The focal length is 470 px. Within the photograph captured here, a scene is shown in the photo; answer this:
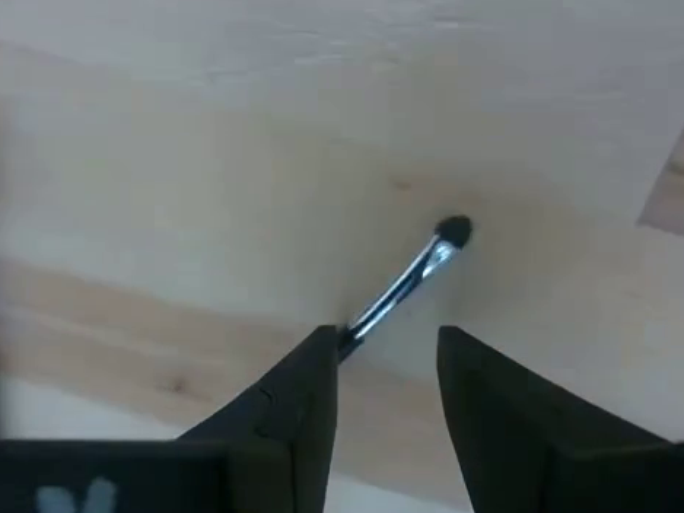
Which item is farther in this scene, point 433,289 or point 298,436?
point 433,289

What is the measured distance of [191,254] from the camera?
0.114m

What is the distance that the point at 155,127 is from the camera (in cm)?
10.5

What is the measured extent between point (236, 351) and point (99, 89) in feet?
0.226

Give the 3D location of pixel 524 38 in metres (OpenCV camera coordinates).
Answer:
(0.035, -0.042, 0.090)

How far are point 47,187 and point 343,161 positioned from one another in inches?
2.83

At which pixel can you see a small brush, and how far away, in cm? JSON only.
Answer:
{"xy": [422, 273], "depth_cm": 10.8}

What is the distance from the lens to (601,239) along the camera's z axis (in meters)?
0.100

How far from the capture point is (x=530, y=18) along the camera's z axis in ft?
0.291

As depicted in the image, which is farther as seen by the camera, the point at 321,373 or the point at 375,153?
the point at 375,153

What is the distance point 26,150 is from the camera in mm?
111

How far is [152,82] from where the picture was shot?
10.2 cm

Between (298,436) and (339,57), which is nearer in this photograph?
(298,436)

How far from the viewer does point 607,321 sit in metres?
0.106

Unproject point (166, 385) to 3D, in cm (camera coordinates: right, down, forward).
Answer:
(-4.8, 3.5, 12.8)

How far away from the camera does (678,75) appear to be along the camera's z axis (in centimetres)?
8.9

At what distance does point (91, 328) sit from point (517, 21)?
0.406ft

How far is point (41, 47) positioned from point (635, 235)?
134 millimetres
